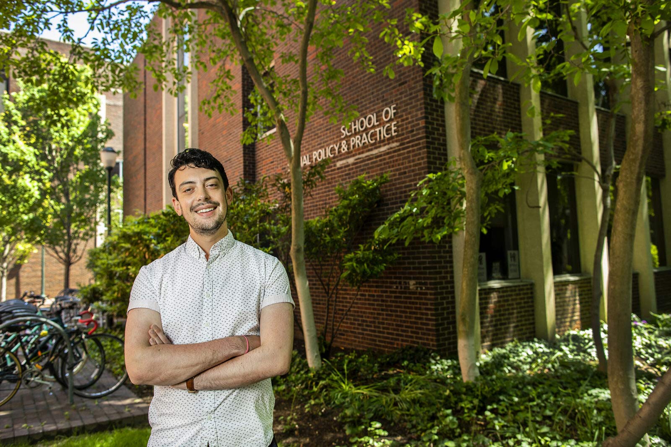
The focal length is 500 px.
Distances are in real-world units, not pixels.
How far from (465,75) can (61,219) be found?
15.6m

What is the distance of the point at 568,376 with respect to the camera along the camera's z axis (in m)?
6.08

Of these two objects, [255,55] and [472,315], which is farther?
[255,55]

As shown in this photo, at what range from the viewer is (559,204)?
9836 mm

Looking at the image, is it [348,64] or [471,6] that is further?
[348,64]

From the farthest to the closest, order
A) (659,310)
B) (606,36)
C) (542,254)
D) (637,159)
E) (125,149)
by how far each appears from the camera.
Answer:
(125,149) → (659,310) → (542,254) → (606,36) → (637,159)

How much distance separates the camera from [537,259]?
8.63m

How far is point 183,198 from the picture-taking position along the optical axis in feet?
6.82

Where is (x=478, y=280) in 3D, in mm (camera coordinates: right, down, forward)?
(2404, 954, 8398)

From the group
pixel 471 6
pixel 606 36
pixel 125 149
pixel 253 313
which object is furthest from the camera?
pixel 125 149

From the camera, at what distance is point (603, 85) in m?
11.2

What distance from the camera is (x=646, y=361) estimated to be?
7.24 metres

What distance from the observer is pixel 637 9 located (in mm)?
3697

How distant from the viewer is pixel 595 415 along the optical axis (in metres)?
4.56

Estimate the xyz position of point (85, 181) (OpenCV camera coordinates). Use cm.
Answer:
(-853, -143, 1709)

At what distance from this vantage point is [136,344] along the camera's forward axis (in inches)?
75.9

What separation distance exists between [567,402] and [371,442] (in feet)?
6.85

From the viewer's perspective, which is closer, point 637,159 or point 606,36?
point 637,159

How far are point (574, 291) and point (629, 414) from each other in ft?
19.9

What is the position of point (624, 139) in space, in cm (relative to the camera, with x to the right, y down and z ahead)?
(668, -194, 1158)

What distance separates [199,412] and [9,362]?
15.7 ft

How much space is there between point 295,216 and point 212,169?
13.8 ft

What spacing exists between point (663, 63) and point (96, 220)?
1802 centimetres
